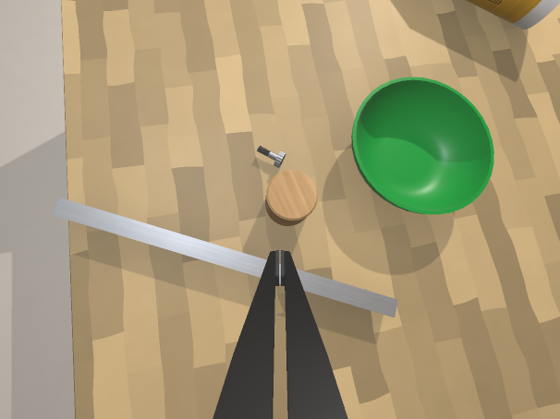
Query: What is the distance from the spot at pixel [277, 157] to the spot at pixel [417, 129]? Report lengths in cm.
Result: 14 cm
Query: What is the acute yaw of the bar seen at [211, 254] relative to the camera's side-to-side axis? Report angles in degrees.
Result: 16°
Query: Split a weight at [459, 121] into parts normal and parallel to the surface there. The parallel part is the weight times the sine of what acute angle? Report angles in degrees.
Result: 60°
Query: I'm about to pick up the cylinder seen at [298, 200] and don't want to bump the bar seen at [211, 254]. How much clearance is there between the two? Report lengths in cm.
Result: 3 cm
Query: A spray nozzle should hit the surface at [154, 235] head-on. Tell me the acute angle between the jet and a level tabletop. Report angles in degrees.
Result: 90°
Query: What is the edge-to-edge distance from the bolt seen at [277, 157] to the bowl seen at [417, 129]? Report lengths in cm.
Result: 6 cm
